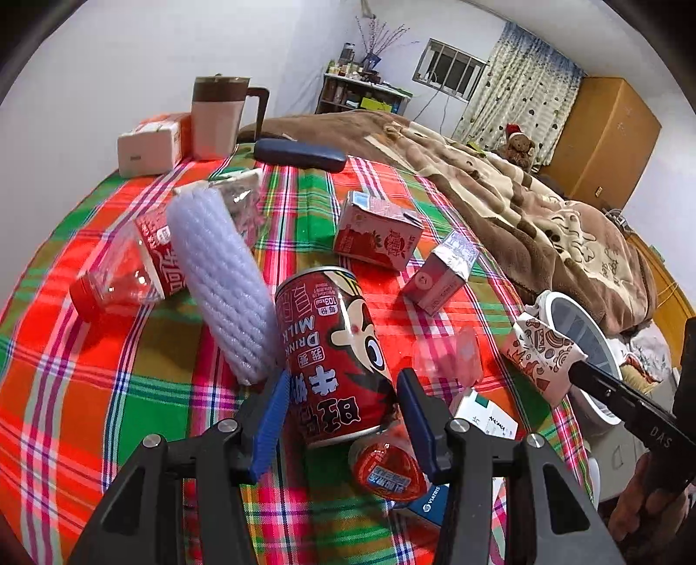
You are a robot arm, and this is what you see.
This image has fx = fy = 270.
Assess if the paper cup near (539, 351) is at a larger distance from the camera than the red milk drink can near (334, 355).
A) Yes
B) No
A

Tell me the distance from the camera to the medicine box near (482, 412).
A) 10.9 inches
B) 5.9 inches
B

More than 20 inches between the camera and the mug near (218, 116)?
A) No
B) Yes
A

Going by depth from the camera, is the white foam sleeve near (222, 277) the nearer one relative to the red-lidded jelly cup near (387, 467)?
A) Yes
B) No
B

